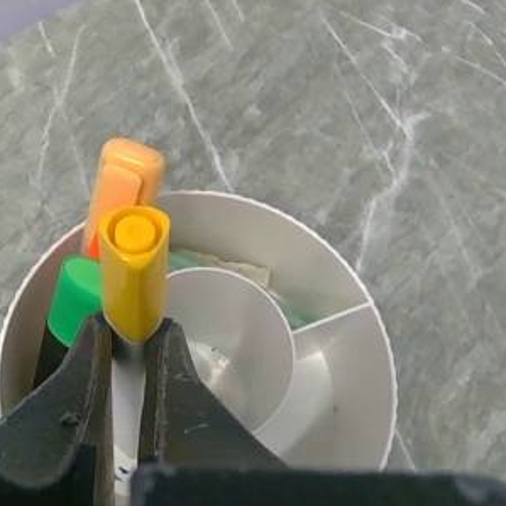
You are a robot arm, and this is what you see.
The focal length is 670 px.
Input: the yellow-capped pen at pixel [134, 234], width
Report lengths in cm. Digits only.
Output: 1
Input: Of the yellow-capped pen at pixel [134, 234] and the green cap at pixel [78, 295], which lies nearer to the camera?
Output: yellow-capped pen
